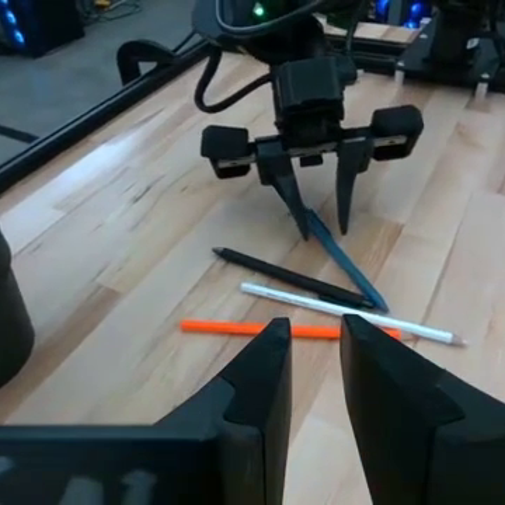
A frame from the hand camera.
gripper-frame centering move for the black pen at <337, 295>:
4 centimeters to the right, then 9 centimeters down
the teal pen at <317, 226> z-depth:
41 centimeters
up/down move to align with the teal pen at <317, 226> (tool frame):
6 centimeters down
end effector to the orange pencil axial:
21 centimeters
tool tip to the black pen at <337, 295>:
25 centimeters
